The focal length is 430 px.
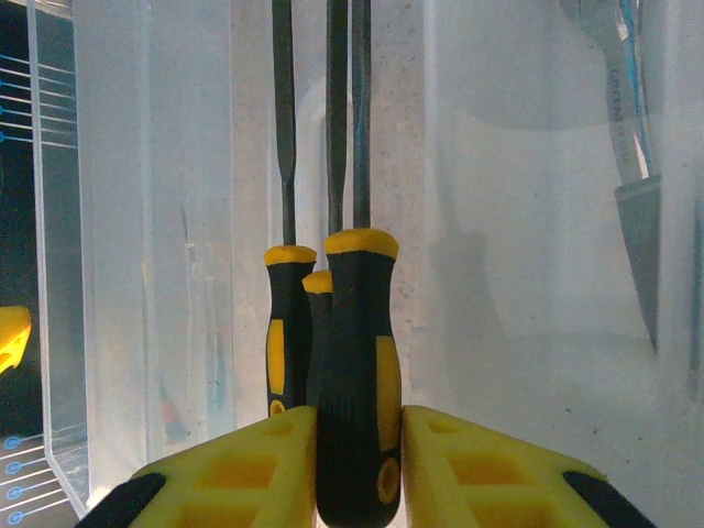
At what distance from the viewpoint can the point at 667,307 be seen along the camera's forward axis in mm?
132

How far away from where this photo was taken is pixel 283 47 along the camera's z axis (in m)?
0.14

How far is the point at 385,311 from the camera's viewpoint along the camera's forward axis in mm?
97

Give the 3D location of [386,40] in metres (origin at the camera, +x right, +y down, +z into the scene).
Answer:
(0.016, -0.110, 0.207)

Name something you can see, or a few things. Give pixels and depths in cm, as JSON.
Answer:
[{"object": "silver wrench", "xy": [633, 165], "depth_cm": 13.7}, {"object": "screwdriver", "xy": [358, 374], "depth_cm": 8.9}]

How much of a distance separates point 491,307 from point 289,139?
10.2cm

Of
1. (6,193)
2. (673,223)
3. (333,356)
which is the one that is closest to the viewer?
(333,356)

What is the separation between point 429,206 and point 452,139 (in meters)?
0.03

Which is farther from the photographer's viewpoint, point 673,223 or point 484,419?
point 484,419

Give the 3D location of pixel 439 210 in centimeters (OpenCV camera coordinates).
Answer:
(3.8, -2.5, 19.0)

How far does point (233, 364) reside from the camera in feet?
1.05

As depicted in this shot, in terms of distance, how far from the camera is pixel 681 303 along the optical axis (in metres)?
0.13

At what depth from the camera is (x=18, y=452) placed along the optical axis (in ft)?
2.01

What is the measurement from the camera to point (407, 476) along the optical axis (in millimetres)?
83

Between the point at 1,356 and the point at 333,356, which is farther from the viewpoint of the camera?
the point at 1,356

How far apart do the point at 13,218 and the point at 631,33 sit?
734mm

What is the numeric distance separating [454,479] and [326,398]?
0.117 ft

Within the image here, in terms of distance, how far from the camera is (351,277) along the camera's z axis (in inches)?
3.73
